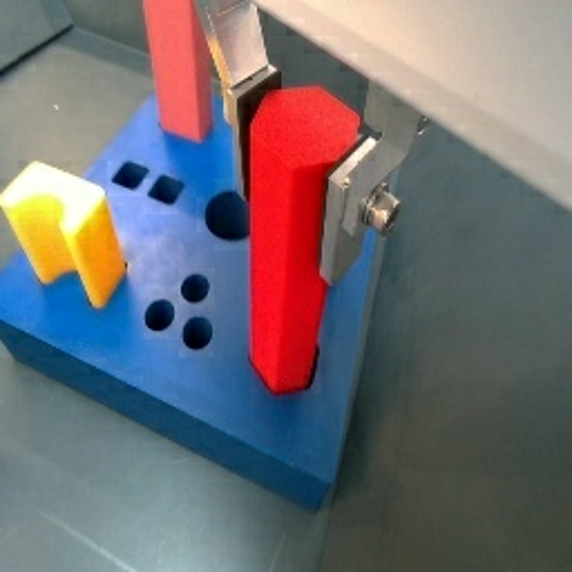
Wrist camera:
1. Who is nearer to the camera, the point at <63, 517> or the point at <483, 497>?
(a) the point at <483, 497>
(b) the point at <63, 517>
(a)
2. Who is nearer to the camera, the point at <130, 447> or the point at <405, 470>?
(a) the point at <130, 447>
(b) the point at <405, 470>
(b)
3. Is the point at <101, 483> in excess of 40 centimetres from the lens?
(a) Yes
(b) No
(b)
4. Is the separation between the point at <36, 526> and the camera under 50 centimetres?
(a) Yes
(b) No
(a)
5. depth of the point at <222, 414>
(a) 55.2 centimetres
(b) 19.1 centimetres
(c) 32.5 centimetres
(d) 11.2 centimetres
(b)
